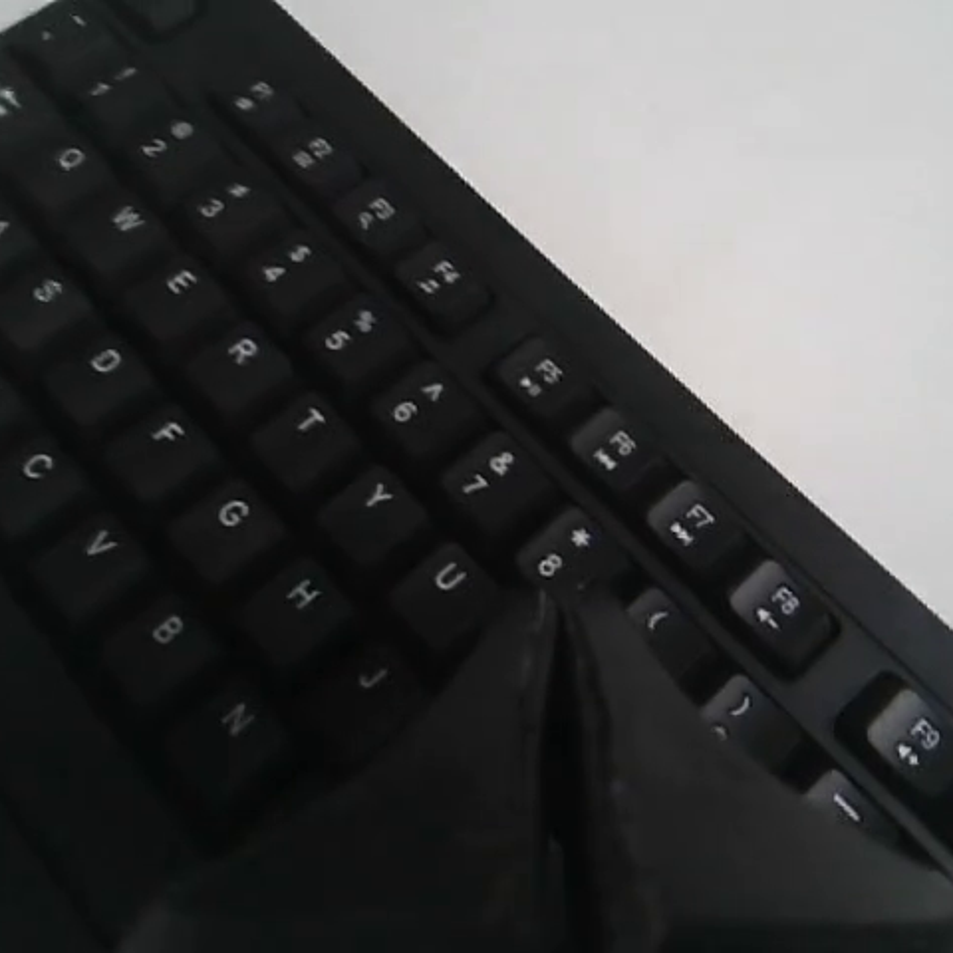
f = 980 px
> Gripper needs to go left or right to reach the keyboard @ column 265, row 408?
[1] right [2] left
[2]
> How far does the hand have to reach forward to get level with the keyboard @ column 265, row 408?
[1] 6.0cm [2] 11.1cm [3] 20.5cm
[1]
